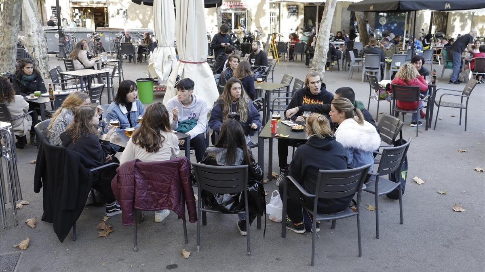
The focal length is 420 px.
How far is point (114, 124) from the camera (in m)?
4.785
